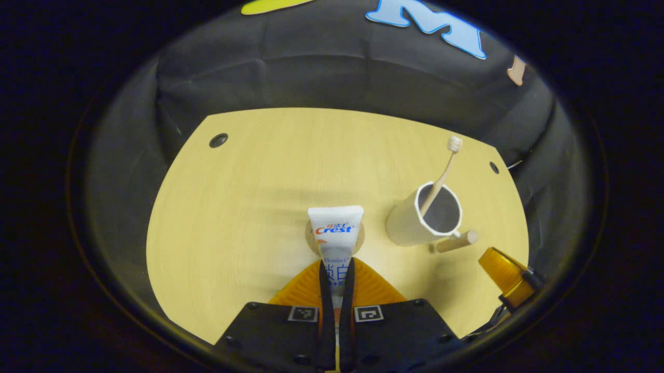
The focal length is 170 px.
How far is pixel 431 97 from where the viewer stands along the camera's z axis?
16.11 inches

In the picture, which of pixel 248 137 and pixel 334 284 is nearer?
pixel 334 284

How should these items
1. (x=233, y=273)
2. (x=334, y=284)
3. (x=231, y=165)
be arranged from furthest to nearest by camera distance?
(x=231, y=165), (x=233, y=273), (x=334, y=284)

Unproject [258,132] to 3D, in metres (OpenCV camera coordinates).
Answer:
(-0.205, -0.176, 0.401)

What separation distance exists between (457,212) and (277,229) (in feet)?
0.95

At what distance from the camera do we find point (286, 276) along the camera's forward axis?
227mm

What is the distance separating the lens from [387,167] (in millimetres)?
363

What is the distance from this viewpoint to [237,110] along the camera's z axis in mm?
517

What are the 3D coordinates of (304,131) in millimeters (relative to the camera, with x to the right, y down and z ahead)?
(-75, -170, 411)

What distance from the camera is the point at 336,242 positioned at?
0.454 feet

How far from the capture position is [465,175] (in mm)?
371

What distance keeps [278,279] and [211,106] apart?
759 mm

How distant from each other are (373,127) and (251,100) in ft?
1.52

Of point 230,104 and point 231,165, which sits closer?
point 231,165

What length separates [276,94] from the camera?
0.47 meters

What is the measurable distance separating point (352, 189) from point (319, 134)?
0.19 meters

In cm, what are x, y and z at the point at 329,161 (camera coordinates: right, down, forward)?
(-0.7, -6.6, 36.2)

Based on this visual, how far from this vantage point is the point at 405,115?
19.79 inches

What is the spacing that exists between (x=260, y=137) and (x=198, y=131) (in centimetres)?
28.0

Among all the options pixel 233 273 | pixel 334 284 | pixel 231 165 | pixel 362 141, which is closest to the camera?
pixel 334 284

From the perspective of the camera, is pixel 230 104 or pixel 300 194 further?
pixel 230 104

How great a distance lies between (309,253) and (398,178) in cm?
25.4

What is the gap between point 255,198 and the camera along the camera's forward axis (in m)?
0.30
